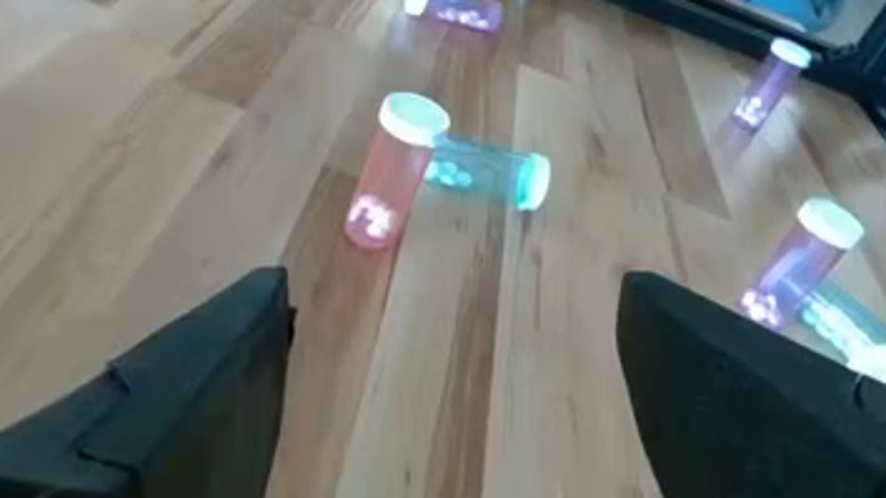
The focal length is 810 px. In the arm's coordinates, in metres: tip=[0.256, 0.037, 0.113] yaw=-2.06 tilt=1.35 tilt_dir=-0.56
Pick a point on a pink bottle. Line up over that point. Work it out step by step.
Pink bottle: at (416, 121)
Going straight down, the gripper lands: below the image
Offset right in the image: about 0.020 m
Offset up in the image: about 0.182 m
Image right, in the arm's axes = (cos(yaw), sin(yaw)) = (cos(-2.06), sin(-2.06)) = (-0.470, -0.883)
Image up, in the arm's axes = (-sin(yaw), cos(yaw)) = (0.883, -0.470)
Move = offset right * image right + offset up * image up = 0.020 * (-0.470, -0.883) + 0.182 * (0.883, -0.470) = (0.151, -0.103) m
New position = tip + move = (0.256, 0.037) + (0.151, -0.103) = (0.407, -0.066) m
Length of the move = sqrt(0.151^2 + (-0.103)^2) = 0.183 m
Lined up before moving (within 0.02 m)? 0.183 >= 0.02, so no
